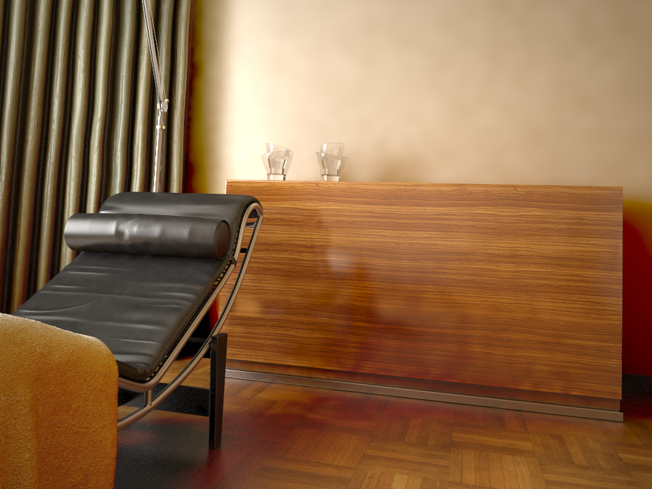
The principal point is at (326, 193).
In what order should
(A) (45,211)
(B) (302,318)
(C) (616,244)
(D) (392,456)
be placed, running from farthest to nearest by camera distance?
(A) (45,211) > (B) (302,318) > (C) (616,244) > (D) (392,456)

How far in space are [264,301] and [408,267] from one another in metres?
0.66

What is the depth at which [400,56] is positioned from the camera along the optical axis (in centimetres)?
289

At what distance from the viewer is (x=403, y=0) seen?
9.56 feet

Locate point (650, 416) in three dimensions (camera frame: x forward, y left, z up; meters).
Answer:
(2.23, -1.28, -0.88)

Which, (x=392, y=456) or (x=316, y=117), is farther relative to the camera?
(x=316, y=117)

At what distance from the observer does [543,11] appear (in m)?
2.74

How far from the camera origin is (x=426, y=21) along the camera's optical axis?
288cm

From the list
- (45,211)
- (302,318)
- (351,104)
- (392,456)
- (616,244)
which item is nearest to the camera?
(392,456)

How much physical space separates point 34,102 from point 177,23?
0.83m

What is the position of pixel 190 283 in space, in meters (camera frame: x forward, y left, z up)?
(1.74, 0.42, -0.28)

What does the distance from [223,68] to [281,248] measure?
1.19 metres

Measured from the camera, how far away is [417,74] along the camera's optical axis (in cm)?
287

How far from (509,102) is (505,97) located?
0.03 meters

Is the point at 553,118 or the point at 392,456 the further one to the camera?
the point at 553,118

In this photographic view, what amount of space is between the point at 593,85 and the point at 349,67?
119cm

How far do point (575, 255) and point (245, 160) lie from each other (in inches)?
67.3

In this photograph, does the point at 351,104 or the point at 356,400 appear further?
the point at 351,104

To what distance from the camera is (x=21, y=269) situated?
2.58 meters

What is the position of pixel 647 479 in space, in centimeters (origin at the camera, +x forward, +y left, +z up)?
(162, -93, -82)

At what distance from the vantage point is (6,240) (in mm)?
2542

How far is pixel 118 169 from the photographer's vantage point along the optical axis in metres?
2.76

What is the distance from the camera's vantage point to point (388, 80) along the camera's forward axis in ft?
9.52
